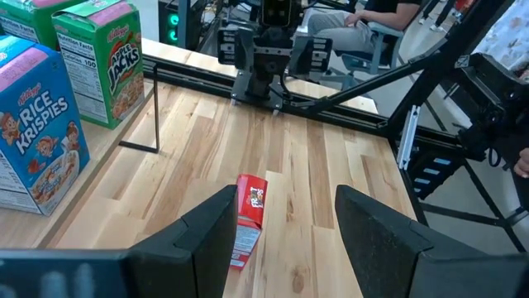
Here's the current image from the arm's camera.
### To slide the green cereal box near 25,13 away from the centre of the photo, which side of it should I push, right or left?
right

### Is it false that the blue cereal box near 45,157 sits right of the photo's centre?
yes

